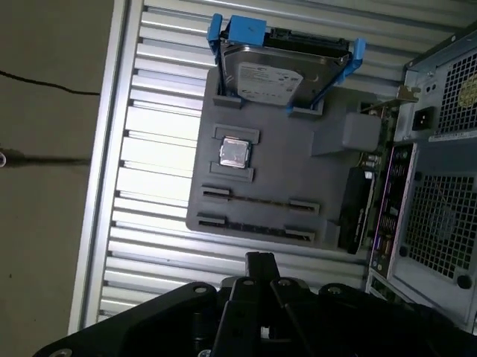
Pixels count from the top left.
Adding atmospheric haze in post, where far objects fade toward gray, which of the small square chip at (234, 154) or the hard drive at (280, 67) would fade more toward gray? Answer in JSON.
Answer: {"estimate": "the small square chip"}
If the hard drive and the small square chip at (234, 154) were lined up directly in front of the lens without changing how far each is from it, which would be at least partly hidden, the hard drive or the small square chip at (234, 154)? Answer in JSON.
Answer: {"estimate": "the small square chip"}
